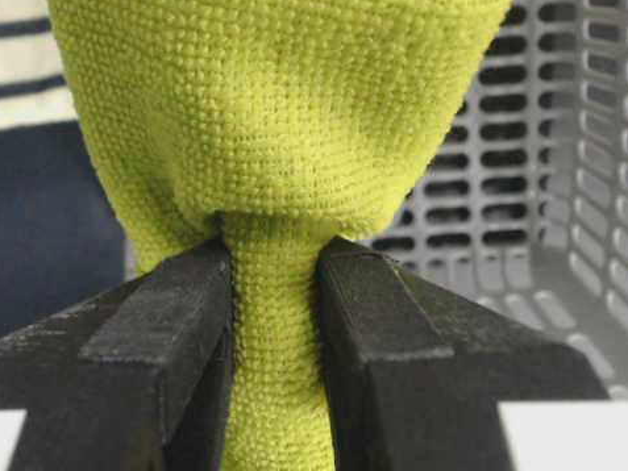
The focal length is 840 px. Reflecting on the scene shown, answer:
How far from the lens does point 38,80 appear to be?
27.3 cm

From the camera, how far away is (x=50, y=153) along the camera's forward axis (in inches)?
12.22

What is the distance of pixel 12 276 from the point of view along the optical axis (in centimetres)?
31.9

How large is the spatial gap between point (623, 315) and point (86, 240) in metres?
0.234

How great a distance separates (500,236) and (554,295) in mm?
48

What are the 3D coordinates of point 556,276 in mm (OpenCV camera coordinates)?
(120, 21, 420)

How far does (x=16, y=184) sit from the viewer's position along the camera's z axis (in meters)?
0.312

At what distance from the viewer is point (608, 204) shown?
372 mm

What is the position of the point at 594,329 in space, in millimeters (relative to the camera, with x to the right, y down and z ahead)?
(126, 42, 381)

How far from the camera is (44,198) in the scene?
31.4 cm

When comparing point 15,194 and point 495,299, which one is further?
point 495,299

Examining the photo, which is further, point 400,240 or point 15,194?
point 400,240

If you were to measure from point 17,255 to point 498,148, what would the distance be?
233mm

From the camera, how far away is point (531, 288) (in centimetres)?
42.1

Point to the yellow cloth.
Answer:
(269, 86)

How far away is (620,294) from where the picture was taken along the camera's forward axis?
14.42 inches

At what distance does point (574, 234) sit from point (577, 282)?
0.023 metres

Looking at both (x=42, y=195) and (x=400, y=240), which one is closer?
(x=42, y=195)
